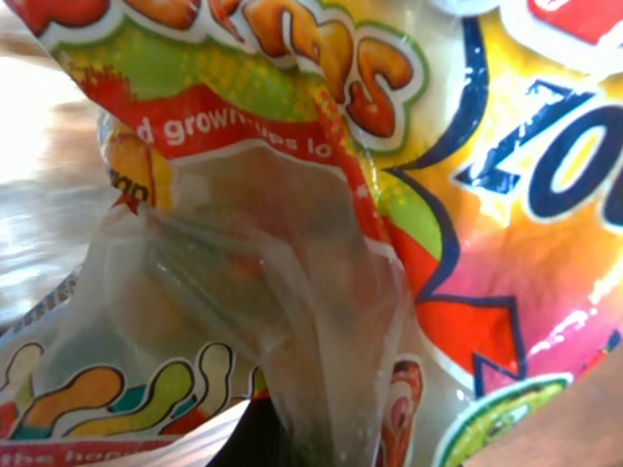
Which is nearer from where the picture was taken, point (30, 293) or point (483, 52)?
point (483, 52)

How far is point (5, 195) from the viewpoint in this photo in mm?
200

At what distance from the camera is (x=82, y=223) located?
21.0 centimetres

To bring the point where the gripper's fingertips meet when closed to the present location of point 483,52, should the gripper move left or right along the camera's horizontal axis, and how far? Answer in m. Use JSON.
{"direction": "right", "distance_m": 0.025}

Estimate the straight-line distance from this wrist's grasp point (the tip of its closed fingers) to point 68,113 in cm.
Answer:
17.4

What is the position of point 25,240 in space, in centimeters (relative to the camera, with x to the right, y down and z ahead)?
(-13.8, 0.3, 20.7)

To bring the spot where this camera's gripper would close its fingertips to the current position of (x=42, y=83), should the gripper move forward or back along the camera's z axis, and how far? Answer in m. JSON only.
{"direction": "forward", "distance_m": 0.093}

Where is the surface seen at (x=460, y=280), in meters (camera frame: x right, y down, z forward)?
(0.025, 0.008, 0.071)

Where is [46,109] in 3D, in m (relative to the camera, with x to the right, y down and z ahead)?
(-0.118, -0.055, 0.192)

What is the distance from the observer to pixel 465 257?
71mm

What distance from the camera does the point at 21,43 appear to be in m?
0.18

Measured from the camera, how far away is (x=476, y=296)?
7.0 centimetres

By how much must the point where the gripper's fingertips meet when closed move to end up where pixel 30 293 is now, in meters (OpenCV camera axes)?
(-0.143, -0.004, 0.119)

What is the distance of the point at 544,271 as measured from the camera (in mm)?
70

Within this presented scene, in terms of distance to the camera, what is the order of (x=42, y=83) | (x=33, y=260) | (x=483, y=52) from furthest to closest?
(x=33, y=260) > (x=42, y=83) > (x=483, y=52)

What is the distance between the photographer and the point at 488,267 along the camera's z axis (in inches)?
2.76

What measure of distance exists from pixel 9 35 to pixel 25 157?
0.05 meters

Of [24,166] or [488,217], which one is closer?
[488,217]

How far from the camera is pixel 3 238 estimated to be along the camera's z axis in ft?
0.67

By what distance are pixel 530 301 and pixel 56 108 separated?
0.21 m

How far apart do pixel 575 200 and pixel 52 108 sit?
20.8cm

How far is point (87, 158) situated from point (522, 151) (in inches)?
7.64

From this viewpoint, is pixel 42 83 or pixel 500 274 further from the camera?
pixel 42 83

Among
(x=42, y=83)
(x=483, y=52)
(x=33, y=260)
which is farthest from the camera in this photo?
(x=33, y=260)

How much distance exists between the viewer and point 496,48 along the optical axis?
0.221ft

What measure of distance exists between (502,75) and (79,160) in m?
0.19
